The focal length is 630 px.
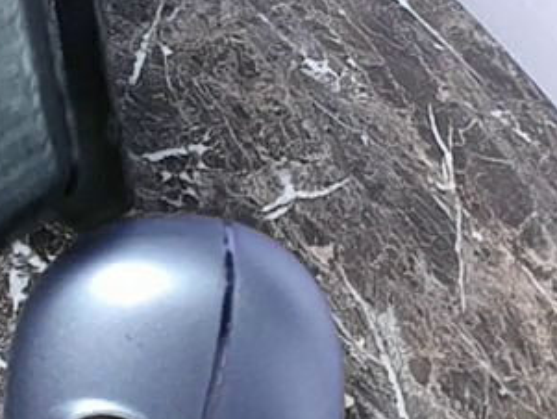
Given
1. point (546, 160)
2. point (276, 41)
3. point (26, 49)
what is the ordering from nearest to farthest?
point (26, 49) < point (276, 41) < point (546, 160)

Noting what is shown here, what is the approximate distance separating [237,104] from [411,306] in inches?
6.30

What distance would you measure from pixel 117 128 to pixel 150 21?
0.29 meters

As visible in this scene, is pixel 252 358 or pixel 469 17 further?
pixel 469 17

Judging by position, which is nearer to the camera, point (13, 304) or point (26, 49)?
point (26, 49)

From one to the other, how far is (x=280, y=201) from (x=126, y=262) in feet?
0.93

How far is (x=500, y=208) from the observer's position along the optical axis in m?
0.44

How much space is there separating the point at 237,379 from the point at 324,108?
14.05 inches

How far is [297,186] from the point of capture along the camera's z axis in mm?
371

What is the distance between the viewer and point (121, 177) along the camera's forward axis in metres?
0.13

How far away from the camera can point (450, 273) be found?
0.39m

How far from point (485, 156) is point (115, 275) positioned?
0.43 metres

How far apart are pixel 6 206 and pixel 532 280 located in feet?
1.34

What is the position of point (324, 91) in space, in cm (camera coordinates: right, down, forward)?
(3.2, -8.0, 43.0)

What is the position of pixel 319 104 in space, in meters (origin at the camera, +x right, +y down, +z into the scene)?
(0.028, -0.069, 0.420)

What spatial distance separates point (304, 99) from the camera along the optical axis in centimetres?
41.7

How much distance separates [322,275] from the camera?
343 mm

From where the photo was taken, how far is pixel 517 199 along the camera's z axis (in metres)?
0.46

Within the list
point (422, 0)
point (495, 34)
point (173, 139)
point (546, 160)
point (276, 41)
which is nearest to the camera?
point (173, 139)

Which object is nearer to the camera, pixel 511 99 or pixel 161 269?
pixel 161 269

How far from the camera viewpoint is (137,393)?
7.2 cm

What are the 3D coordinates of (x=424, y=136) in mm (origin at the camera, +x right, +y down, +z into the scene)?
(106, -51, 448)

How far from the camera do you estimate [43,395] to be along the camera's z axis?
0.07 m
